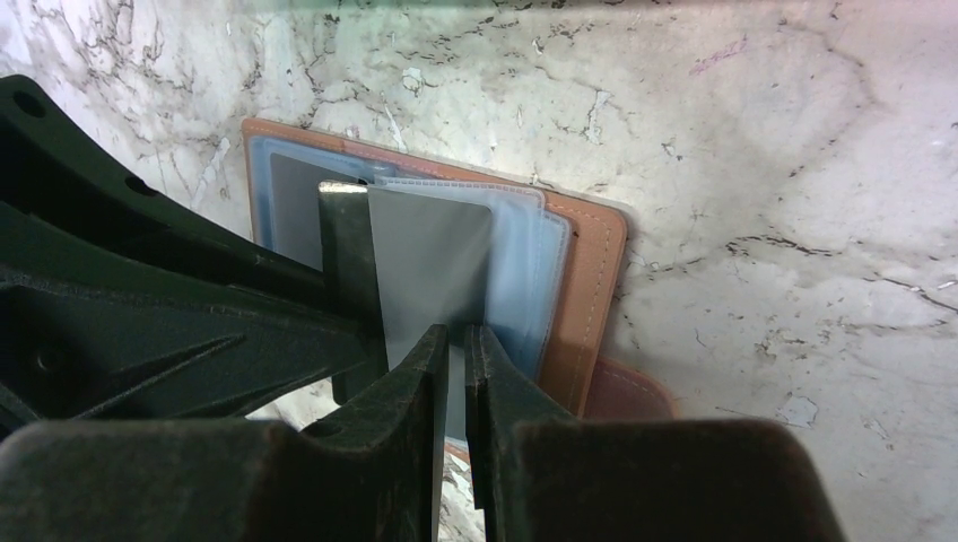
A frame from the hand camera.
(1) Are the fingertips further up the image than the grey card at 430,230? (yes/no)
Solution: no
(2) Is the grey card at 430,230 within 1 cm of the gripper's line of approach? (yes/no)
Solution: no
